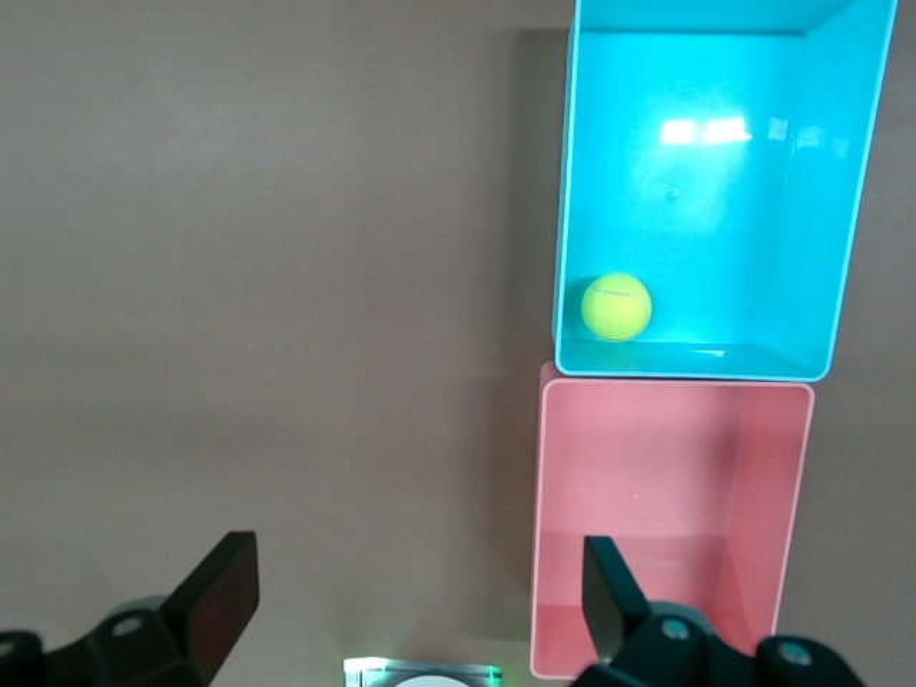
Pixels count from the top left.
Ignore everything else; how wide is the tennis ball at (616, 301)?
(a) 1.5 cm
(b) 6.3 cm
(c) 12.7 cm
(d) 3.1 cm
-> (b)
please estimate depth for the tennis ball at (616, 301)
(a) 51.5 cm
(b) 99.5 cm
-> (a)
